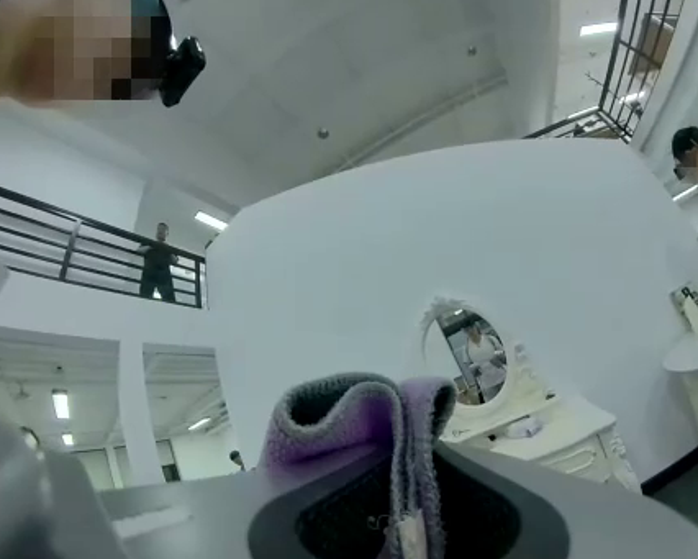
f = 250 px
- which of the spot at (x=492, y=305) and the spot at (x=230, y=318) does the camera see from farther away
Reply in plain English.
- Probably the spot at (x=230, y=318).
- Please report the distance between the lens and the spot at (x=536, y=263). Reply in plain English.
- Somewhere near 115.2 centimeters.
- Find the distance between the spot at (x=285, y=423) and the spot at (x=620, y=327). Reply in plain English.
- Roughly 160.1 centimeters.
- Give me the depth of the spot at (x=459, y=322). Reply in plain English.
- Maybe 134.0 centimeters.
